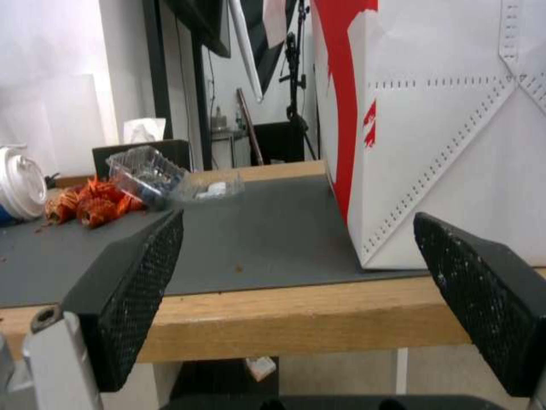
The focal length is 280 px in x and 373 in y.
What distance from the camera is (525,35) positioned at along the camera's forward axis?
0.169 m

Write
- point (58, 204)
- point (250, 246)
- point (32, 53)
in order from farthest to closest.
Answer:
1. point (32, 53)
2. point (58, 204)
3. point (250, 246)

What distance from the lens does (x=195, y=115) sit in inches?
53.89

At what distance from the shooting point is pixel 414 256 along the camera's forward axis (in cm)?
19.2

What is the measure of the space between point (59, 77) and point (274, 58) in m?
0.940

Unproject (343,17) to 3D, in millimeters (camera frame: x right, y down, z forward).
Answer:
(51, -104, 202)

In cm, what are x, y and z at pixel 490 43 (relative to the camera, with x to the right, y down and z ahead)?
(13.5, -7.6, 17.1)

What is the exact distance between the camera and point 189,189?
480 millimetres

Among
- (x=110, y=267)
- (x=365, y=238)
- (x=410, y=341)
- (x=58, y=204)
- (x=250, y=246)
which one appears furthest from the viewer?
(x=58, y=204)

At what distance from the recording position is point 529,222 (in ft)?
0.607

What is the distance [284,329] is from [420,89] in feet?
0.465

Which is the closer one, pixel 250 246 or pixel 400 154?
pixel 400 154

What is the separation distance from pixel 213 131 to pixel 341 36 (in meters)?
1.885

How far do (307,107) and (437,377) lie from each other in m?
1.919

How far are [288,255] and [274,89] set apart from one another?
9.171 ft

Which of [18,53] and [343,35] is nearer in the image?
[343,35]

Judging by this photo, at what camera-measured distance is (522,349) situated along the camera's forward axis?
0.232 ft

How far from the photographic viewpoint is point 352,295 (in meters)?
0.177

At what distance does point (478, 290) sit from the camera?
0.085m

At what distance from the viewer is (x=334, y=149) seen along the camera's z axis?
25.8 cm

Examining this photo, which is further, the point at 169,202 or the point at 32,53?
the point at 32,53

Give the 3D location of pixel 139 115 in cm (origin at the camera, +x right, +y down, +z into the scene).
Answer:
(-47.0, -23.7, 96.2)

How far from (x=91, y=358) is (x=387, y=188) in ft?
0.567
